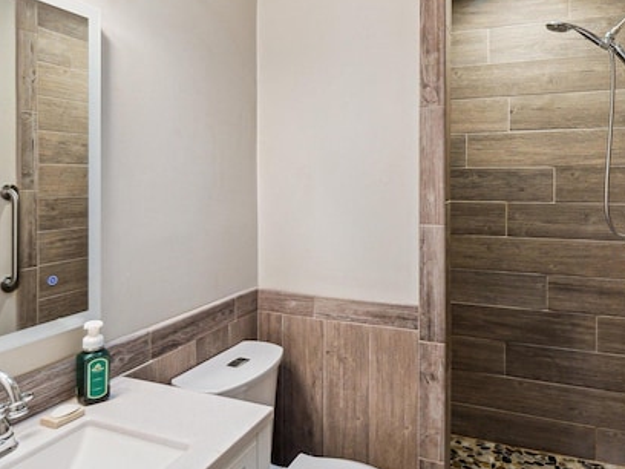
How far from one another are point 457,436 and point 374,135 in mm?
1862

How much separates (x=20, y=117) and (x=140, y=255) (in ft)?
1.65

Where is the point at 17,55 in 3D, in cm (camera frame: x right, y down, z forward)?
(-68, -42, 110)

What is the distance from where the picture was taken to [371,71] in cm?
171

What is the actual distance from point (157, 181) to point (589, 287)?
2080mm

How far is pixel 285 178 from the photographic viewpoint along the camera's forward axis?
1.92m

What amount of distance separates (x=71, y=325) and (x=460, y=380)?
2076 millimetres

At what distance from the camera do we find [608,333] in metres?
2.25

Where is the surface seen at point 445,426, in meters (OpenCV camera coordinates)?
(0.48, 0.68, 1.68)

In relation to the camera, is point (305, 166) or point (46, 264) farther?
point (305, 166)

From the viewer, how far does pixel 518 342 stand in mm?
2450

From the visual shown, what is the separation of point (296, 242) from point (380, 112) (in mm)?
623

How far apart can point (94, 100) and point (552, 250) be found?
2155 mm

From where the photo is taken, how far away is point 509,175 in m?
2.37

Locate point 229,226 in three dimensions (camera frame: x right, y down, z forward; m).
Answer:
(-0.32, -0.04, 1.82)

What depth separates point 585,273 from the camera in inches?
89.3

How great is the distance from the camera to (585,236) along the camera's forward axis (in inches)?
88.7

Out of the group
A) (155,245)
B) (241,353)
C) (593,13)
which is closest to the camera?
(155,245)

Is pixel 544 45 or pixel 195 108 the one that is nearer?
pixel 195 108

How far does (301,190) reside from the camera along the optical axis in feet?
6.21

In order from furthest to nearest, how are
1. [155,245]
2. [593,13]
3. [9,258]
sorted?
1. [593,13]
2. [155,245]
3. [9,258]

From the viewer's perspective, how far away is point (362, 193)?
1771 mm

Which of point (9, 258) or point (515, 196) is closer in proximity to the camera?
point (9, 258)
